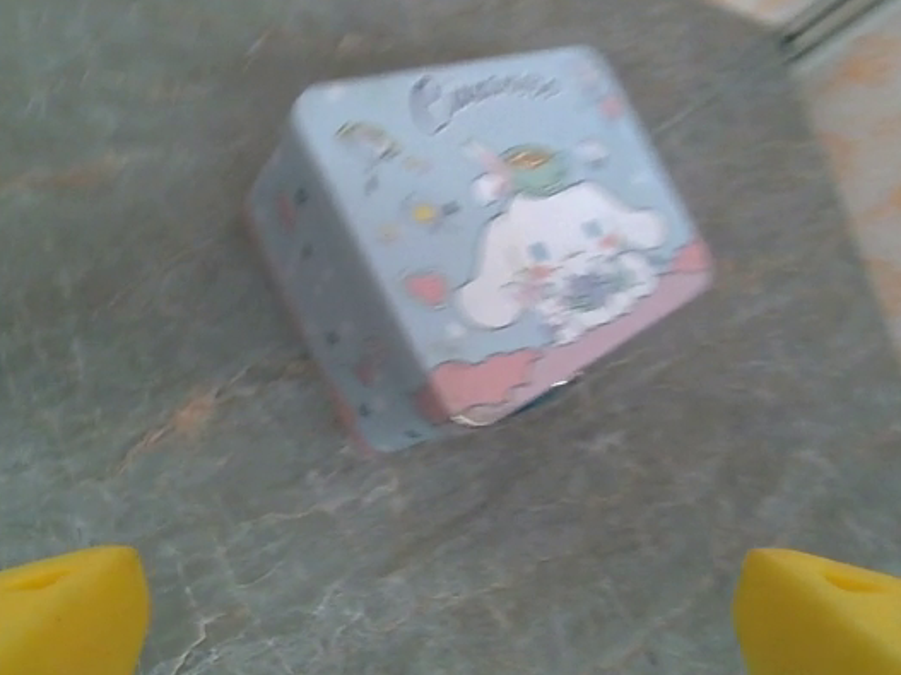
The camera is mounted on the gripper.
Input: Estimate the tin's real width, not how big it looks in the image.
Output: around 13.0cm
